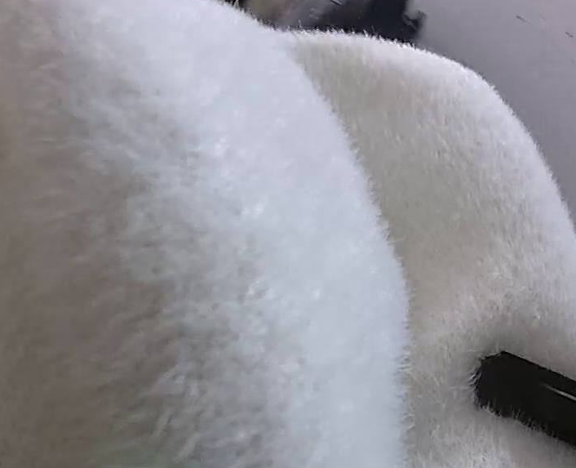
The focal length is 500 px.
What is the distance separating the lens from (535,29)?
142.6 centimetres

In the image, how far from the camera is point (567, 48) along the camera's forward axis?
1.383 meters

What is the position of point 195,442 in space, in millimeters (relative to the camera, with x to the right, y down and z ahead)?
(-9, 20, 45)

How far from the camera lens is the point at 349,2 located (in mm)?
1365

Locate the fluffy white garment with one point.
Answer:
(119, 328)

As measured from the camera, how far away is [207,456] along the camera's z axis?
0.045m

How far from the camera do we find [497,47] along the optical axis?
150.1cm

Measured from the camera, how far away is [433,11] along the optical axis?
156.7 centimetres

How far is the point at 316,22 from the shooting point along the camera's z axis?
140.8cm

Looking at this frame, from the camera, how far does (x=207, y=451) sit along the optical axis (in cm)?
4.5
